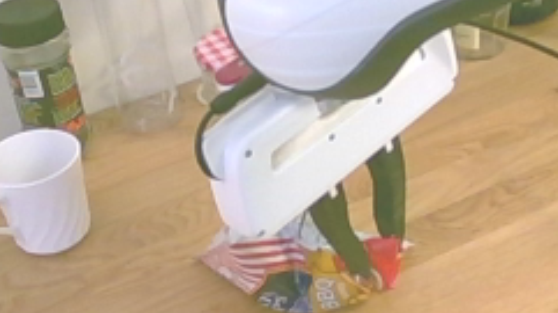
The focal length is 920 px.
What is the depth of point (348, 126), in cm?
58.7
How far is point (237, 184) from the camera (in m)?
0.542
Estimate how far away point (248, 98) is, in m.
0.543
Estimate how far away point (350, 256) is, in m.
0.639
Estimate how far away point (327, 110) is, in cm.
57.3
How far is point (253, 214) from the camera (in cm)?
55.5
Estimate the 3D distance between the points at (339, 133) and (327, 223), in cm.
7.1
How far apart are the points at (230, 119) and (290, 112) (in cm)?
3.7
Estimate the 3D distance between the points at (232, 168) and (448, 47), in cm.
18.3
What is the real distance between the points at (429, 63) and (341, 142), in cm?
8.8
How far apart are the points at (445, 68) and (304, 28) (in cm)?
26.6
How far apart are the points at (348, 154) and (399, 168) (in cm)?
6.3
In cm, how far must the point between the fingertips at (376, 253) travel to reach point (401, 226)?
2.9
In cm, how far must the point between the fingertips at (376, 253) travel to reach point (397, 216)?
3.4
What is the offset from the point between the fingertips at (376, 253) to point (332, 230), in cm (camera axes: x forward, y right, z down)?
-5.0, -3.4, -2.0
